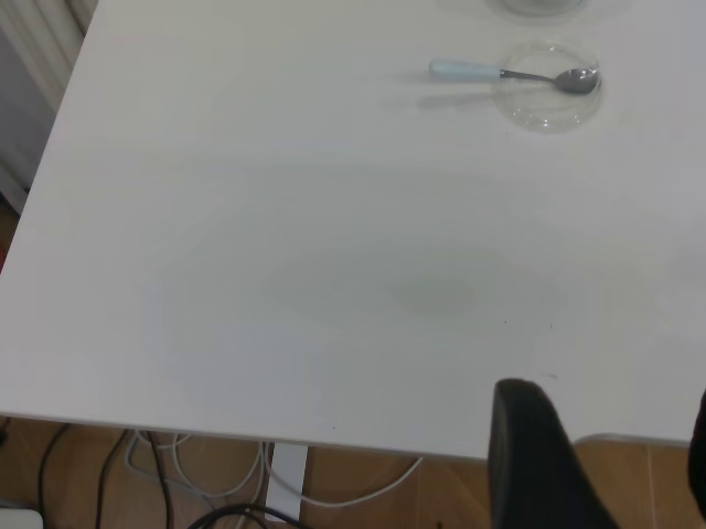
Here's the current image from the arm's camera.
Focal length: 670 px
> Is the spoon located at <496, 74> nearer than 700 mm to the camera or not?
yes
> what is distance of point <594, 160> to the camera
approx. 534 mm
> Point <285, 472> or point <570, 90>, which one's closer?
point <570, 90>
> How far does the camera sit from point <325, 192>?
approx. 534 mm
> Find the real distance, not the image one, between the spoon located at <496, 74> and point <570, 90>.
approx. 62 mm
